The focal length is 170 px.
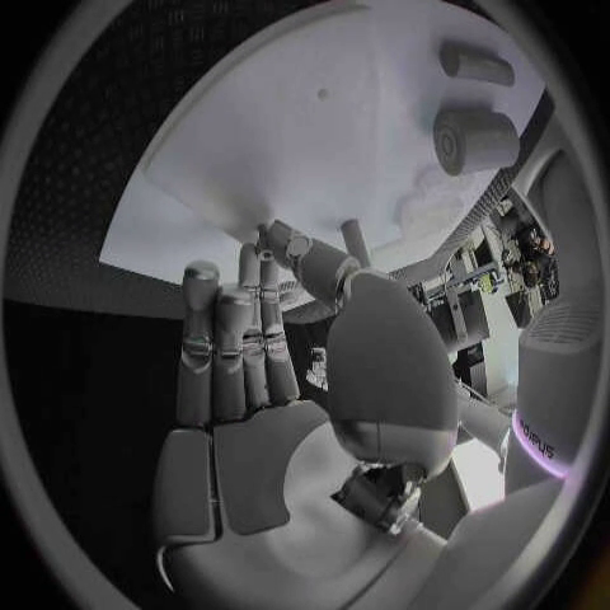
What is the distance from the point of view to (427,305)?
102.2cm

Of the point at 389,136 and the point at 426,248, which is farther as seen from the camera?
the point at 426,248

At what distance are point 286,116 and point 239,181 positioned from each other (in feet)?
0.134

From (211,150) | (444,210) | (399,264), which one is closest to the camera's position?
(211,150)

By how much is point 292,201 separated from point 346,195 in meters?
0.043

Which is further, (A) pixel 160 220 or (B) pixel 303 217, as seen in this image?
(B) pixel 303 217

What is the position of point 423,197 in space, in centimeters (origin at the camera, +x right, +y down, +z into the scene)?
(11.2, -7.8, 12.1)

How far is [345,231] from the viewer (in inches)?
5.53

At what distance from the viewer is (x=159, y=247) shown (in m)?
0.114

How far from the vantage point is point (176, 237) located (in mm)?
113

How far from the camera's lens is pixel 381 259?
25.9cm

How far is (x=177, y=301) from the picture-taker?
0.227 metres

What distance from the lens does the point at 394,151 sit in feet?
0.294

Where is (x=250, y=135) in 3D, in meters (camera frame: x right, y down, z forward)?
(-0.024, -0.066, 0.066)

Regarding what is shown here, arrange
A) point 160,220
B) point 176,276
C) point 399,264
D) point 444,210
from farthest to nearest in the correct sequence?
1. point 399,264
2. point 176,276
3. point 444,210
4. point 160,220

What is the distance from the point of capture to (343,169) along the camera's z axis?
0.326 feet

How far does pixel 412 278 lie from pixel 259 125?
1.961ft

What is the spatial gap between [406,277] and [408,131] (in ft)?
1.521

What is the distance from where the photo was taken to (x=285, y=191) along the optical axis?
4.17 inches

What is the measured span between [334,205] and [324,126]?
63 mm

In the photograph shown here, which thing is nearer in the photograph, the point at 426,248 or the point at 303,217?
the point at 303,217

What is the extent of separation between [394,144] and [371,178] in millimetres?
29

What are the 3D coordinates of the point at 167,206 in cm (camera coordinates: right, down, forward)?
(-8.9, -5.2, 8.6)
